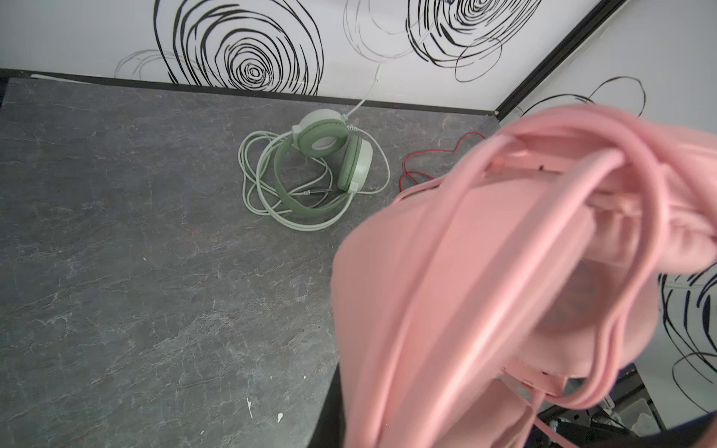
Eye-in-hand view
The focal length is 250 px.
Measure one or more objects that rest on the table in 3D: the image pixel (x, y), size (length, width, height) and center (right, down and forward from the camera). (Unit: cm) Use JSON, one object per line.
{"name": "green headphones", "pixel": [321, 133], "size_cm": [15.9, 15.5, 10.2], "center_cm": [-7.1, -9.9, 47.4]}

